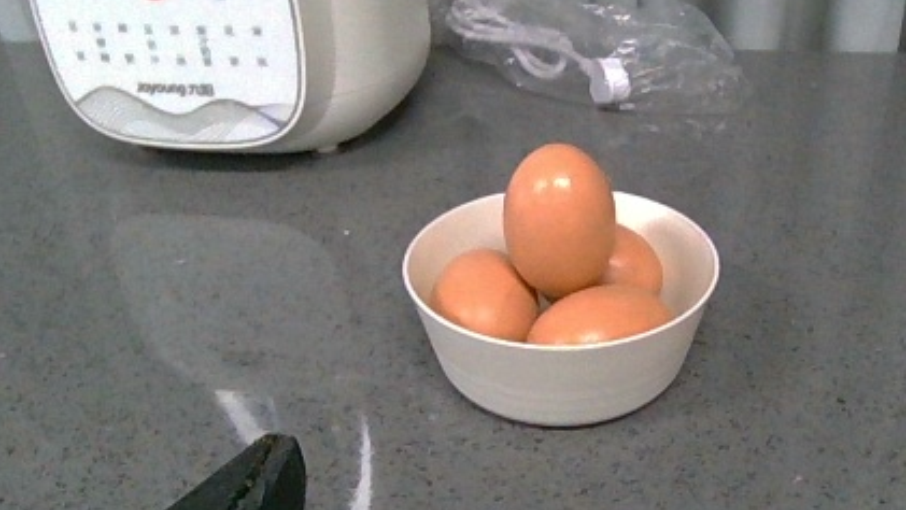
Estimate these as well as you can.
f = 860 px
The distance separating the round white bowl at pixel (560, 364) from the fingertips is 18 centimeters.
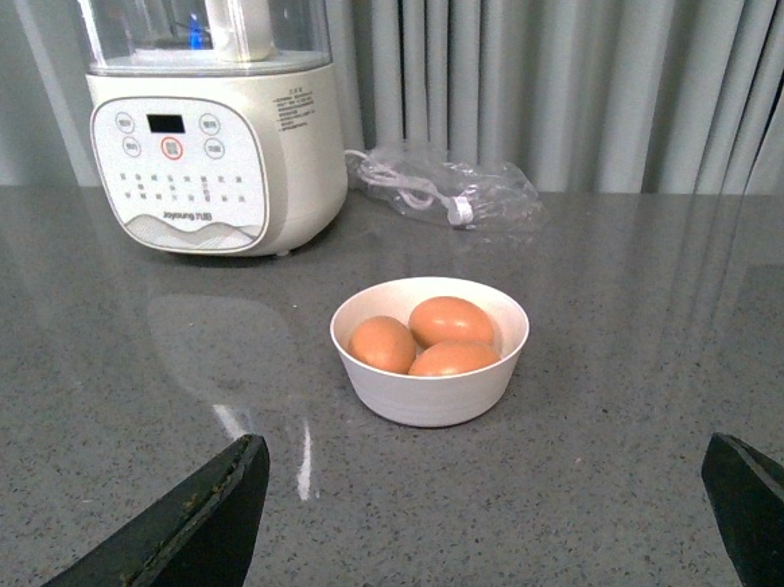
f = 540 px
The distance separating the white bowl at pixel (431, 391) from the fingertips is 18 centimeters.
